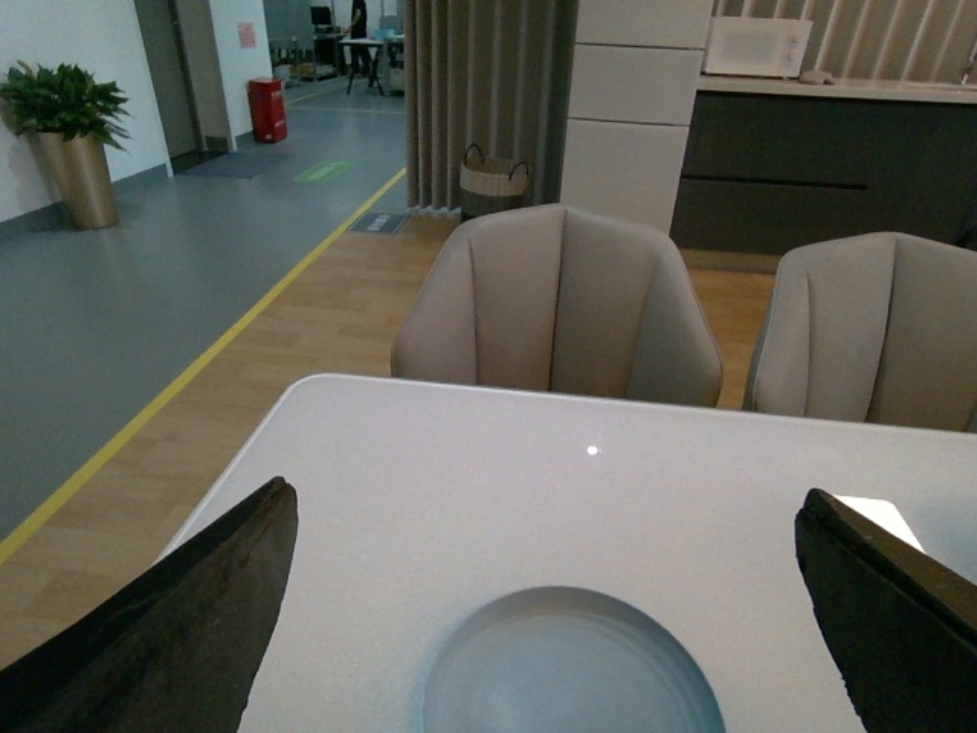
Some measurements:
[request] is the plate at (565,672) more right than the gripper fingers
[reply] Yes.
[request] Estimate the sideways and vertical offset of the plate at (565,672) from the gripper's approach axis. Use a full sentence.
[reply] The in-plane displacement from the gripper axis to the plate at (565,672) amounts to 50mm right and 351mm down.
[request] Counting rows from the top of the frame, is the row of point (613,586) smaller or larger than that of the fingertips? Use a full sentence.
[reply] The row number is larger for point (613,586).
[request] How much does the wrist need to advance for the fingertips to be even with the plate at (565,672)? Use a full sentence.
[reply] Ignoring sideways offset, the plate at (565,672) is ahead of the fingertips along the gripper's pointing direction by 204mm.
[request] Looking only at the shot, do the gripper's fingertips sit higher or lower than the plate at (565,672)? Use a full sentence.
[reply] The gripper's fingertips are higher in the shot.
